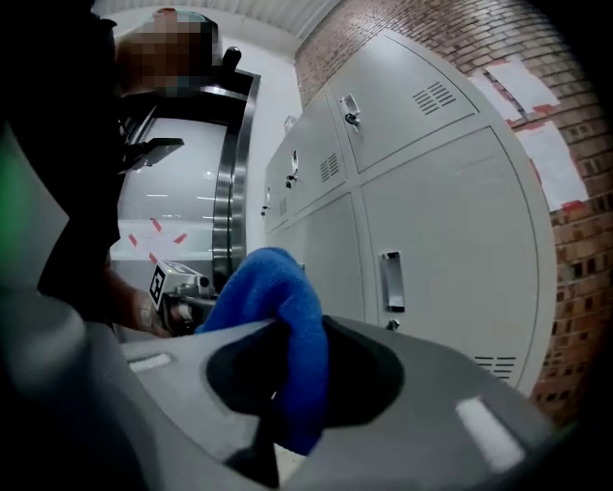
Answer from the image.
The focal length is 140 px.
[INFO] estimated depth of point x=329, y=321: 0.088 meters.
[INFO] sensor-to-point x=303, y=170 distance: 0.487 meters.
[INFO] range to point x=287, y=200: 0.575 meters.
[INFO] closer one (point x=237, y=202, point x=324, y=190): Point x=324, y=190.
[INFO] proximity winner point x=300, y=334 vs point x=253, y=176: Point x=300, y=334.
